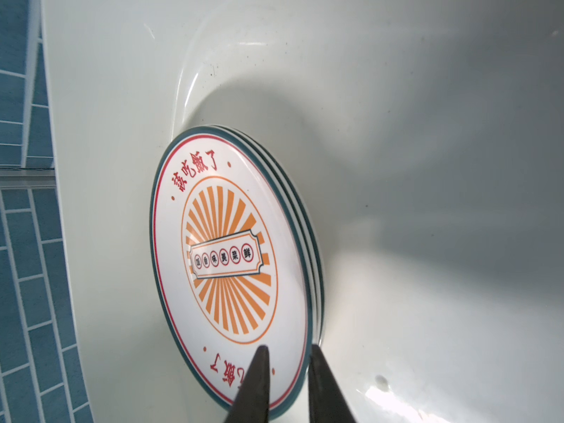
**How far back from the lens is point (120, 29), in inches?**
5.4 inches.

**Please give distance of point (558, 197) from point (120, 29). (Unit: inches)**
8.1 inches.

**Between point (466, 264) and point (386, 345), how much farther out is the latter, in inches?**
0.9 inches.

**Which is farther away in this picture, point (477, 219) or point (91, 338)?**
Point (91, 338).

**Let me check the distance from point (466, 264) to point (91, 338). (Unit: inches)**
10.8 inches.

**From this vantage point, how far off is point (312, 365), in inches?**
3.0 inches.

